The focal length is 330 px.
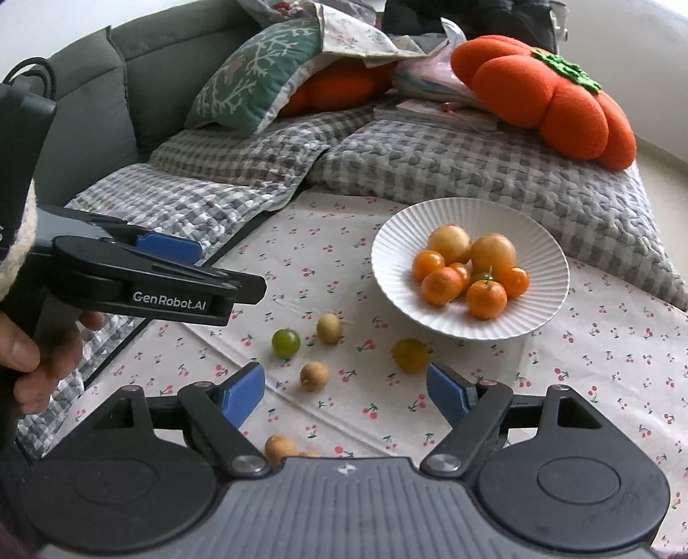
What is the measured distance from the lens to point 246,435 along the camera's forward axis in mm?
260

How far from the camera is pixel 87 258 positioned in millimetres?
96

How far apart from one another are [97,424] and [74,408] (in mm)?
359

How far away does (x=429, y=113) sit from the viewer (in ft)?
1.70

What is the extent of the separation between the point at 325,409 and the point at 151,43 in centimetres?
100.6

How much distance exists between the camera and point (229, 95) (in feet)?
1.75

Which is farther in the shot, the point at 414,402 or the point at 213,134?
the point at 213,134

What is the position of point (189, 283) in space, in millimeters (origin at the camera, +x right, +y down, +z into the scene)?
(-64, 1, 127)

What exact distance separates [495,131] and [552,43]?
0.62 metres

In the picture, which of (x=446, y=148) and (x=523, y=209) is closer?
(x=523, y=209)

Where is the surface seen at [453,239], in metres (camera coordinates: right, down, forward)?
(0.114, -0.043, 0.333)

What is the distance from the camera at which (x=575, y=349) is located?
270 millimetres

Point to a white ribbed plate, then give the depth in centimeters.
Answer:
(548, 273), 29.7 centimeters

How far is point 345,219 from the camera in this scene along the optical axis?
449 millimetres

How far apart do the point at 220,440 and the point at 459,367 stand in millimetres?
259

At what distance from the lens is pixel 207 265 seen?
426 millimetres

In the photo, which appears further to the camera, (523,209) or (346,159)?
(346,159)

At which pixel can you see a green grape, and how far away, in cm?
(286, 343), 30.5 cm

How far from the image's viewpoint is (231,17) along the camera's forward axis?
736mm

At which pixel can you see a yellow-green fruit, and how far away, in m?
(409, 355), 0.278 m
